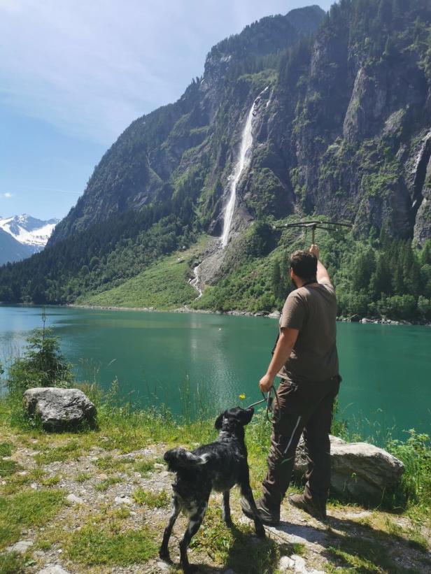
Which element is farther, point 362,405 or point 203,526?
point 362,405

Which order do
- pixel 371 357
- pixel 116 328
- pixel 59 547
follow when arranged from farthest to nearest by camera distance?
1. pixel 116 328
2. pixel 371 357
3. pixel 59 547

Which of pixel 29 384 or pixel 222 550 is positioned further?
pixel 29 384

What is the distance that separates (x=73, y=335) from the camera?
169ft

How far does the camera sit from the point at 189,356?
37.8 metres

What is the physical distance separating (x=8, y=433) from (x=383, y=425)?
604 inches

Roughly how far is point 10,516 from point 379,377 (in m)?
30.3

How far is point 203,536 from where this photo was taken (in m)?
4.40

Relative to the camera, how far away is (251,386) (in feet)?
82.7

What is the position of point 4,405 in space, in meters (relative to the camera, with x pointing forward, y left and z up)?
(10.08, 5.72, -3.21)

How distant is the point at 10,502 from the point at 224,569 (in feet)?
9.50

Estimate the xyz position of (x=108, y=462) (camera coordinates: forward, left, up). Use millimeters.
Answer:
(6406, 1840, -3028)

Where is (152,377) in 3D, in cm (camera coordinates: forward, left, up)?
(2728, 460, -663)

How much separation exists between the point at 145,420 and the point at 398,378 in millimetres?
25886

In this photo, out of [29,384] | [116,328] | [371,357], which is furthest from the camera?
[116,328]

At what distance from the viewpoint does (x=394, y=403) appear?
22.9 m

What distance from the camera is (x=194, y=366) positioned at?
32.3 m

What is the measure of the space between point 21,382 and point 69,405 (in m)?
4.12

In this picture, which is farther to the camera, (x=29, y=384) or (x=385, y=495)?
(x=29, y=384)

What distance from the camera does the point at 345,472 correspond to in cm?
564

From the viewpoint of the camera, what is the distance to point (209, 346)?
45.2 meters

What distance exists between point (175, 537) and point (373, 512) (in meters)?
2.85

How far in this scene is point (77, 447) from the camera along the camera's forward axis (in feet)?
23.0
